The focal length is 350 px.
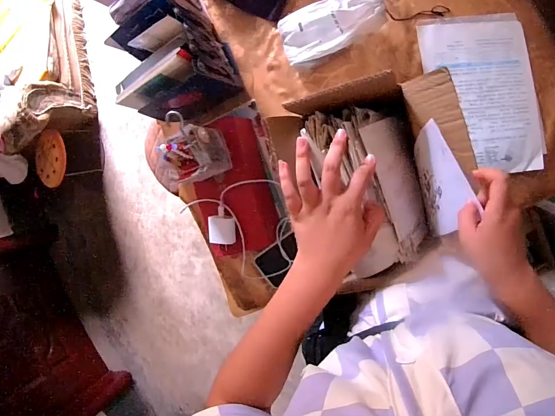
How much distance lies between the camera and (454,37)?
53.0 centimetres

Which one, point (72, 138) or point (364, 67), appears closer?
point (364, 67)

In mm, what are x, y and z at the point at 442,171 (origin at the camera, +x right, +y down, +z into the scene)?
(184, -39, 359)

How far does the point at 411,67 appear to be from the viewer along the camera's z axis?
0.559m

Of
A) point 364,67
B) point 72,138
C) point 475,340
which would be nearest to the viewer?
point 475,340

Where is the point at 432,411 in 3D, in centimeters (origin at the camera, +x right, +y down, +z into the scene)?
(9.4, 13.9, 18.6)

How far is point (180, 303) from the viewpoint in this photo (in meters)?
1.785

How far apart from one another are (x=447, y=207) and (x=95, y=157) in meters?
1.858

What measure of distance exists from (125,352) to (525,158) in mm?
2388

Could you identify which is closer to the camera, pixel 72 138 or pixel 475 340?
pixel 475 340

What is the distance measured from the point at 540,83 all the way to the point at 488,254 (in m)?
0.440

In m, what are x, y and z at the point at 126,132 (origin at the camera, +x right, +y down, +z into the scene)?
(-0.794, -0.362, 1.664)

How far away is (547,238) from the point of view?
3.166ft

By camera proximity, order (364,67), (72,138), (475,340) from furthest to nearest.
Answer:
(72,138)
(364,67)
(475,340)

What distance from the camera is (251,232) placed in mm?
692

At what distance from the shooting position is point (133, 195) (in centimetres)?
171.6

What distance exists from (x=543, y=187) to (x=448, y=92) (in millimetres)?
388

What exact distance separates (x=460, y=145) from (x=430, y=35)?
1.050ft

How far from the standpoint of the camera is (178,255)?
1.713m

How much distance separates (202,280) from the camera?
1721 millimetres

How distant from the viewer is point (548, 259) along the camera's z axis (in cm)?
97.4

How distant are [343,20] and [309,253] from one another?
1.297ft

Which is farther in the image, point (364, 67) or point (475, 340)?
point (364, 67)
